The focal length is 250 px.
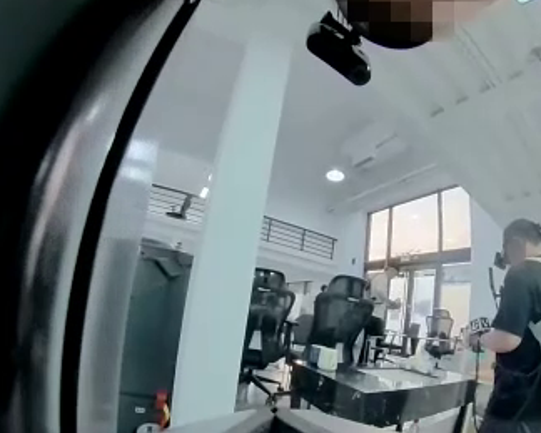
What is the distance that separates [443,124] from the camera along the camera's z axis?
78.32 inches

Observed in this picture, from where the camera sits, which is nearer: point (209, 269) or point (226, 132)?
point (209, 269)

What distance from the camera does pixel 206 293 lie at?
829 mm

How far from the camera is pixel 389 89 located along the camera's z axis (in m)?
1.821

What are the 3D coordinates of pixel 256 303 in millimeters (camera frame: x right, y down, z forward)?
(-116, 694, 1948)

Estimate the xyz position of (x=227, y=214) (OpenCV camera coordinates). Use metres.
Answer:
(-0.157, -0.009, 0.941)

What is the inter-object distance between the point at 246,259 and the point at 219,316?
231 mm

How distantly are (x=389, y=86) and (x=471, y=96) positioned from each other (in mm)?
730

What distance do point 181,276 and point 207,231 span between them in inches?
18.62

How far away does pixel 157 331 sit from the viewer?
107.7 cm

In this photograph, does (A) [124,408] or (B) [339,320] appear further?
(B) [339,320]

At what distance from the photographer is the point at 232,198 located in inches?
38.05

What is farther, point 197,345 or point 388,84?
point 388,84

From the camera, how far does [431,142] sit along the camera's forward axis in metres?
2.125

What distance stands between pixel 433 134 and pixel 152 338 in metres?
2.600

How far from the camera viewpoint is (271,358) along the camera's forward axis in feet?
6.280

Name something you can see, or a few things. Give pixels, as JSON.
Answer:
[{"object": "person", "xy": [533, 351]}]

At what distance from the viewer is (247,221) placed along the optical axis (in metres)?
0.967
